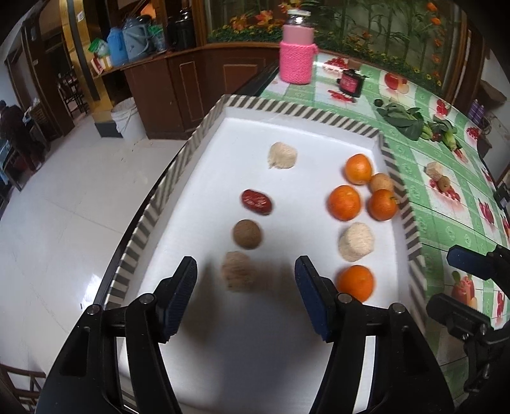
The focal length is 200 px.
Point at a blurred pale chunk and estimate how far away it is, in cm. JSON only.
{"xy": [237, 270], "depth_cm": 12.5}
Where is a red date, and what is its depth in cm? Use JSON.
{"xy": [256, 201], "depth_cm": 16.1}
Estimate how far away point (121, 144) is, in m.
1.550
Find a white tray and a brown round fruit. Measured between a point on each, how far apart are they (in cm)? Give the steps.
White tray: at (242, 111), depth ≈ 24.2 cm
Brown round fruit: at (246, 233), depth ≈ 14.3 cm
Offset across the image ≈ 15.0 cm
Depth offset = 24.2 - 14.3 = 9.9 cm
Total distance = sqrt(offset across the image^2 + depth offset^2) = sqrt(15.0^2 + 9.9^2) = 18.0 cm
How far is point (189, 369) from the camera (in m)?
0.100
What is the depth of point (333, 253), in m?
0.151
